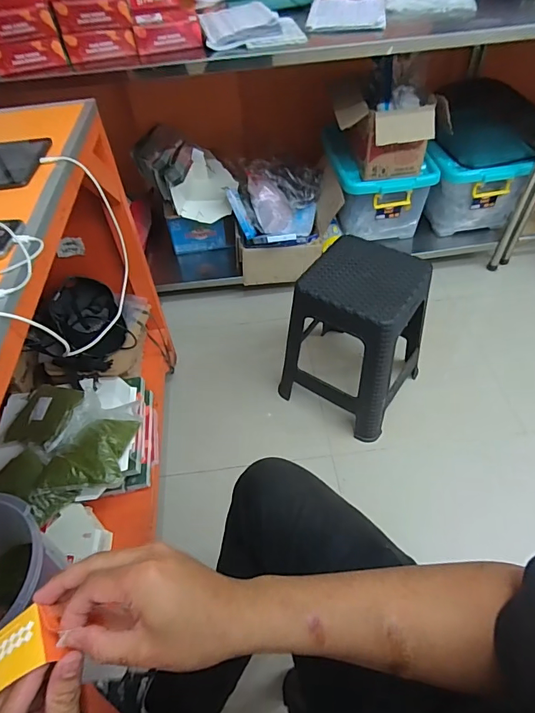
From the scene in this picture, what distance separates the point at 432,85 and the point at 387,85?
0.623m

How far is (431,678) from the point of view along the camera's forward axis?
302 mm

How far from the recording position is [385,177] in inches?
57.54

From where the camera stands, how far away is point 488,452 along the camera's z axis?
1.224 metres

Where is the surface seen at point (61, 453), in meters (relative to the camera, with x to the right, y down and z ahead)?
(-0.460, 0.216, 0.940)

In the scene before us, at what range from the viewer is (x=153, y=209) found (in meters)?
1.856

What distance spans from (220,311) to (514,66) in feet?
4.774

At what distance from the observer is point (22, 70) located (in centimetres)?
107.8

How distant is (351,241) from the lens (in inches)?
46.94

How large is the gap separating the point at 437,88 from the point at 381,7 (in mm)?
691

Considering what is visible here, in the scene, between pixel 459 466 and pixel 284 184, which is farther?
pixel 284 184

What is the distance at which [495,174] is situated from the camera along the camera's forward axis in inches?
57.26

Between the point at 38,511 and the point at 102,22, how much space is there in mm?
1174

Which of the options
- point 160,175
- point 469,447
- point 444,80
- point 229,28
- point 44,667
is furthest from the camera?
point 444,80

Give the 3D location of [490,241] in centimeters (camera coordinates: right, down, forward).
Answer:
(88.4, -45.9, 167.4)

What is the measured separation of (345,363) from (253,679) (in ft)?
3.138

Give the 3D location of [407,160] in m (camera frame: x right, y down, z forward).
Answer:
(0.472, -0.660, 1.419)

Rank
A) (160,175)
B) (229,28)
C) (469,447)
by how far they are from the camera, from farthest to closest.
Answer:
1. (160,175)
2. (469,447)
3. (229,28)

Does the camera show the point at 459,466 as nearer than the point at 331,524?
No

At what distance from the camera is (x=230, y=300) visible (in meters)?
1.767

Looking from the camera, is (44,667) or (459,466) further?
(459,466)

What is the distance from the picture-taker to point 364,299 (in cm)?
102.3

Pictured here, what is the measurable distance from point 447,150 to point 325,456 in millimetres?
1142
